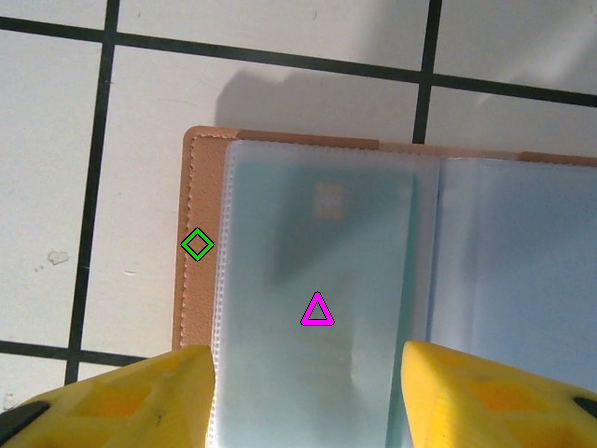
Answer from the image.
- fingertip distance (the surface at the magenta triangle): 2cm
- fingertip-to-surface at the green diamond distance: 5cm
